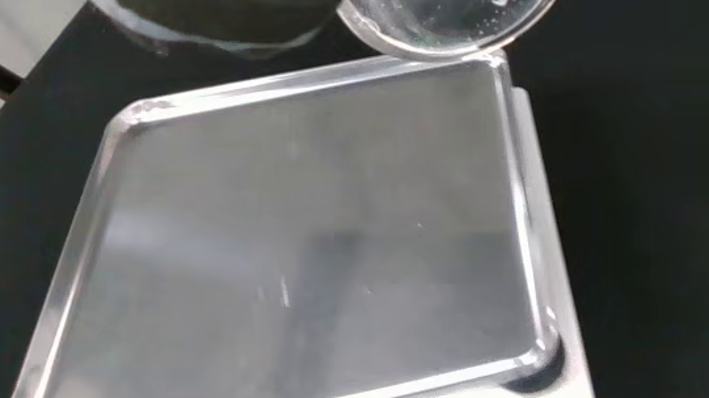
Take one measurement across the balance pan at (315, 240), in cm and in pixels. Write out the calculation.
True size ≈ 19.3 cm
Opposite edges: (56, 274), (539, 207)
Size in pixels = √((539 - 56)² + (274 - 207)²) = 488 px
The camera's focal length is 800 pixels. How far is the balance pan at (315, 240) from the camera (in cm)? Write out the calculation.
Distance from the camera = focal length × true size / size in pixels = 800 × 19.3 / 488 = 31.6 cm
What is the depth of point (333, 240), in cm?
30.7
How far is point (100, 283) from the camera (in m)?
0.31
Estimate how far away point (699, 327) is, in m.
0.32
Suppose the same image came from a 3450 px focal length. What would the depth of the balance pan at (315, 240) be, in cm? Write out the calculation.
Distance from the camera = focal length × true size / size in pixels = 3450 × 19.3 / 488 = 136.4 cm
